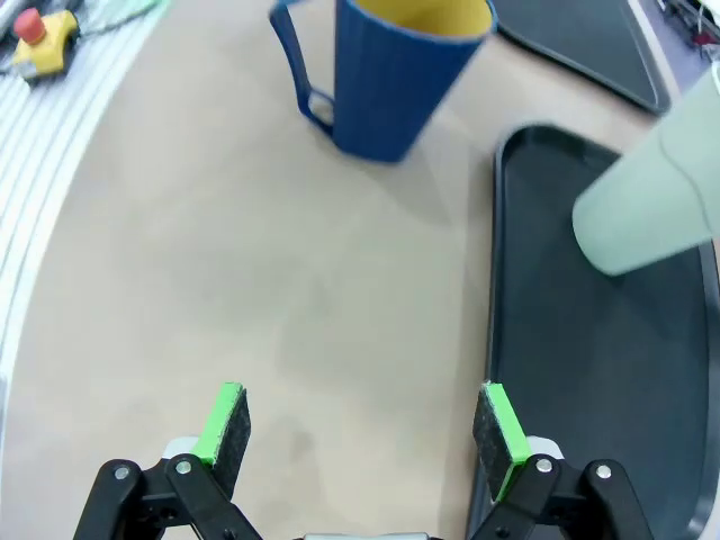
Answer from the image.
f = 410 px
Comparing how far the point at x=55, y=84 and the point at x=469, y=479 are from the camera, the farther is the point at x=55, y=84.
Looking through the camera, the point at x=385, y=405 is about 0.220 m away.
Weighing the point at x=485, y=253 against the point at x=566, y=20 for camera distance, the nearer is the point at x=485, y=253.
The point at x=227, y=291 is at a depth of 0.221 m.
